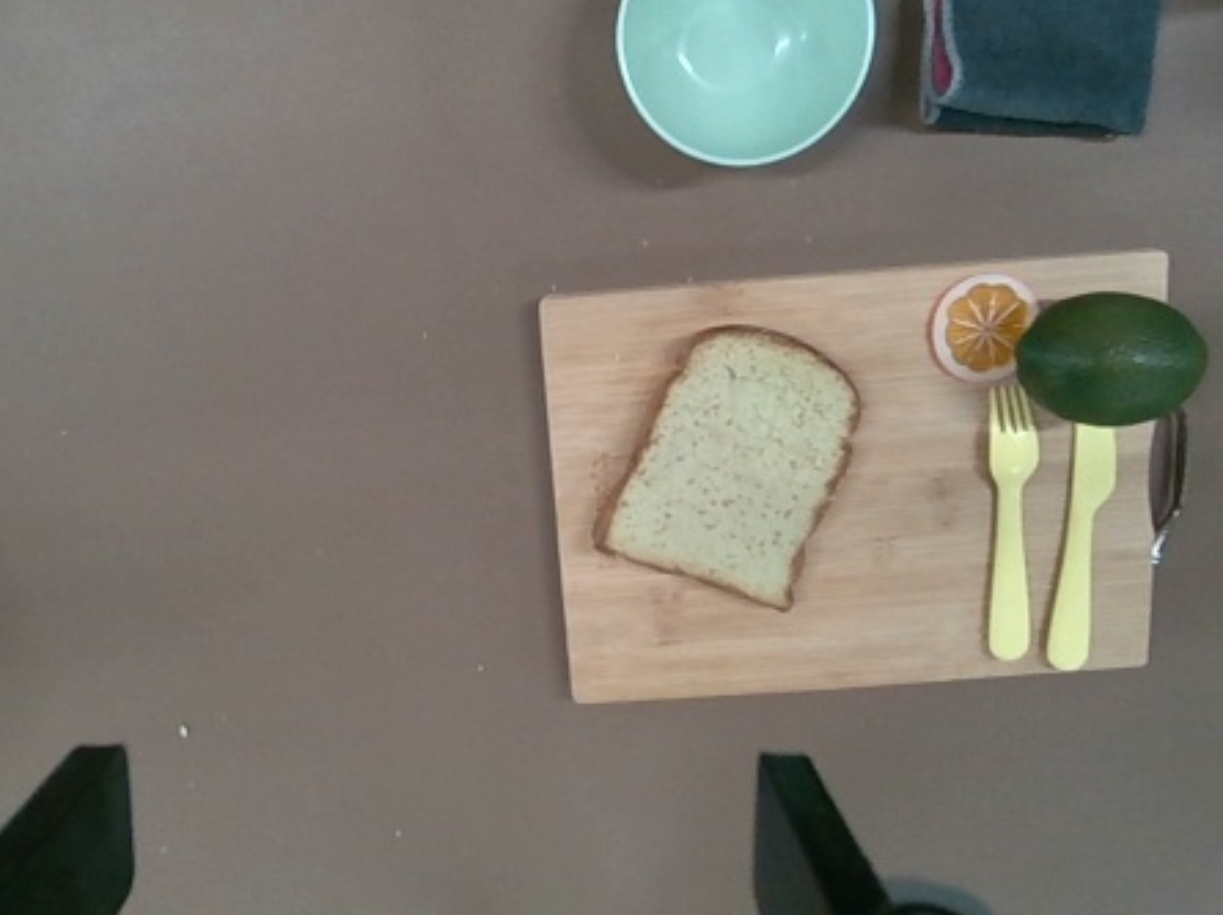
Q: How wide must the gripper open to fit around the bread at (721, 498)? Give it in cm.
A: Approx. 10.9 centimetres.
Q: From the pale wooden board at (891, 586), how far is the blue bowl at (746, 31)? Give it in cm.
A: Approx. 31.0 centimetres.
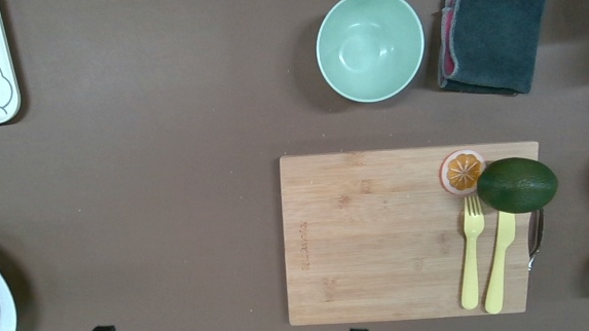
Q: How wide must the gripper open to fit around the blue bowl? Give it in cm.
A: Approx. 11.8 centimetres.
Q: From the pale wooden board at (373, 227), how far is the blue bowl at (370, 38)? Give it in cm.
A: Approx. 23.6 centimetres.
